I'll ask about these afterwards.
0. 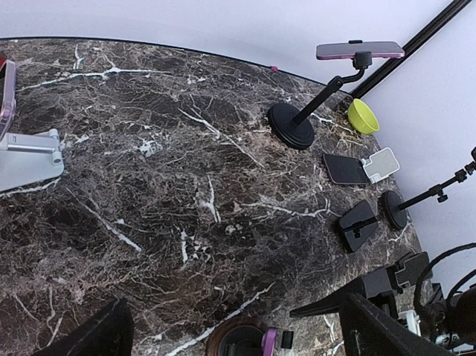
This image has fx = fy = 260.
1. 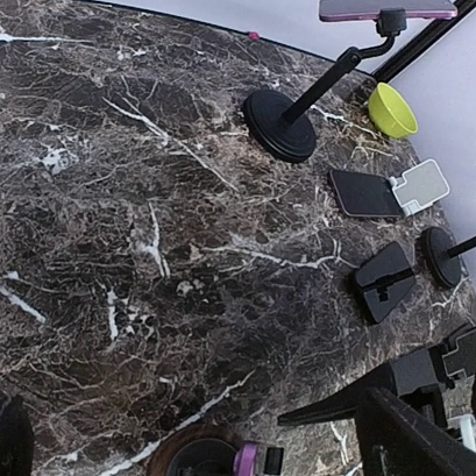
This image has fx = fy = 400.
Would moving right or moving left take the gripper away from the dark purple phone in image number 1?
Left.
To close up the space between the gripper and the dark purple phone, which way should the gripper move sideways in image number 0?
Right.
